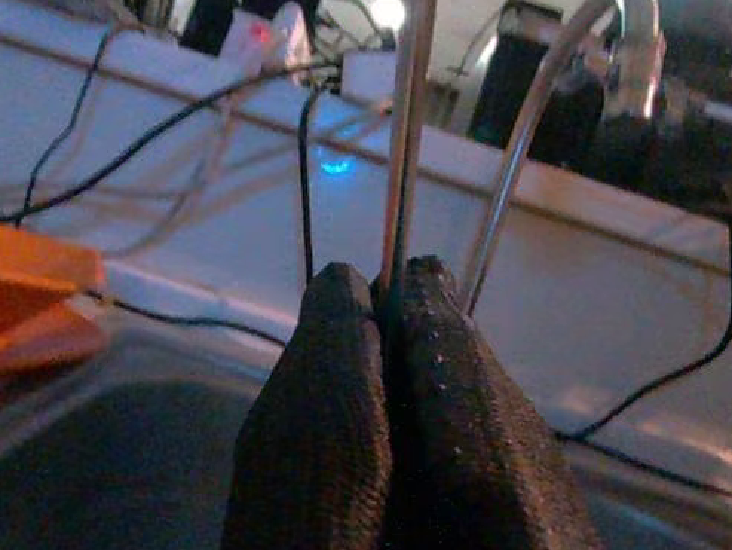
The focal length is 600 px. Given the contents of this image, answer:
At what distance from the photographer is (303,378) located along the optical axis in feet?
0.224

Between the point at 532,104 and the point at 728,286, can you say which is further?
the point at 728,286

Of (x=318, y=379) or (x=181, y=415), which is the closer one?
(x=318, y=379)

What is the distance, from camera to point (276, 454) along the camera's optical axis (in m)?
0.062

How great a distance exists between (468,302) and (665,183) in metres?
0.222

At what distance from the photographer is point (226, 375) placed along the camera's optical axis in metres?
0.439

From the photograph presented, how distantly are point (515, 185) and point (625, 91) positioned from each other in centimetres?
18.4

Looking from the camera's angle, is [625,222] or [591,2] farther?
[625,222]

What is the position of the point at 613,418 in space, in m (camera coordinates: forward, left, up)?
(0.546, -0.219, -0.126)

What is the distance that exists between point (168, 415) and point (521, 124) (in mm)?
334

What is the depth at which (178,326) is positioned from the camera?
49.8cm

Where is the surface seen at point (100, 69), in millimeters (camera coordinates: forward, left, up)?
(481, 223, 172)

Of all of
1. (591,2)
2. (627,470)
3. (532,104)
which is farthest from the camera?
(627,470)

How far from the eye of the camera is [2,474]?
9.50 inches

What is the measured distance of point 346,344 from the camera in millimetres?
72

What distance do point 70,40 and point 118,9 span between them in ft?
0.165

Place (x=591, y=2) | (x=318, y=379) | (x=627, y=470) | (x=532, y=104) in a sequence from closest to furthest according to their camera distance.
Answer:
(x=318, y=379)
(x=591, y=2)
(x=532, y=104)
(x=627, y=470)

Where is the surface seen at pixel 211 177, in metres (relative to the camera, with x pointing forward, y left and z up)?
(0.509, 0.134, 0.085)

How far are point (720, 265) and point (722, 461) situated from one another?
18.0 centimetres

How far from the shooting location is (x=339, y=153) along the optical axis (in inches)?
20.07

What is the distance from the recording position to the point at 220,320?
1.699 ft

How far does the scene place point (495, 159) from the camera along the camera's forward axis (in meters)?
0.494

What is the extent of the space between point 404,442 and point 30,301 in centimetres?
27.0
